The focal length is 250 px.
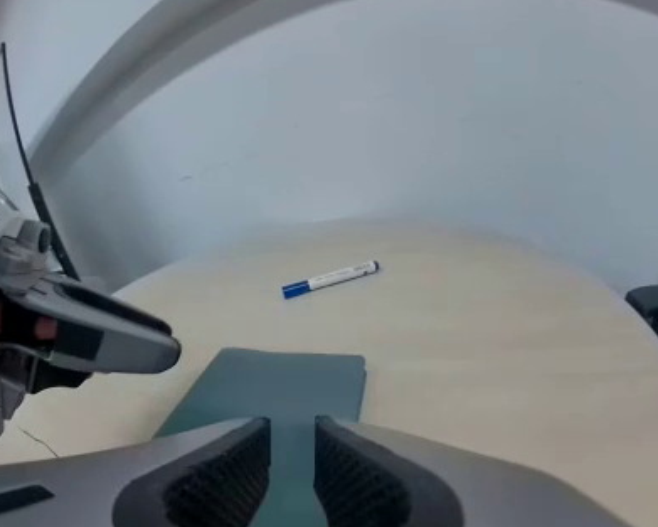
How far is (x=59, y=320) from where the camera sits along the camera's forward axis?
0.278 ft

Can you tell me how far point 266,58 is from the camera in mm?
655

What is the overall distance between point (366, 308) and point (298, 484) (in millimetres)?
211

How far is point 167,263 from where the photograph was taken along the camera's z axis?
1.096 meters

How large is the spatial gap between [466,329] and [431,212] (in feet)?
1.774

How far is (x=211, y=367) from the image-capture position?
0.752 feet

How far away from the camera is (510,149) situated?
1.970ft

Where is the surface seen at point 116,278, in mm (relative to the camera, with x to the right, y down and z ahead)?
(-1351, 71, 1295)

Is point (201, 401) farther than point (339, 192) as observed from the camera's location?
No

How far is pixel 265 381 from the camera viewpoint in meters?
0.208

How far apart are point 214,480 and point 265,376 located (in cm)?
16.5

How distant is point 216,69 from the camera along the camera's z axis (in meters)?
0.694

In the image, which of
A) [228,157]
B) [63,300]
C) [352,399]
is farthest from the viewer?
[228,157]

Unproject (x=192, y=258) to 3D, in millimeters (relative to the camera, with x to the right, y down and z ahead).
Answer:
(-415, -21, 710)

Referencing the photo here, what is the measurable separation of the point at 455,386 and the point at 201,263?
0.645 meters

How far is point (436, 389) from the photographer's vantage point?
18.6cm

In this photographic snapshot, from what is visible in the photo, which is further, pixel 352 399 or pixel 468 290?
pixel 468 290

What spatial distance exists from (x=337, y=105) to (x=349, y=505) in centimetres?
80.7

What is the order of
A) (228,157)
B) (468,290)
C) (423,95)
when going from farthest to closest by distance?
1. (228,157)
2. (423,95)
3. (468,290)

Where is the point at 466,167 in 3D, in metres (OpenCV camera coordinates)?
(0.377, -0.262, 0.652)

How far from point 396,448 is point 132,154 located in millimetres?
1338

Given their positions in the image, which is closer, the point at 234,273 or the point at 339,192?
the point at 234,273

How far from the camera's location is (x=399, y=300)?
316 mm
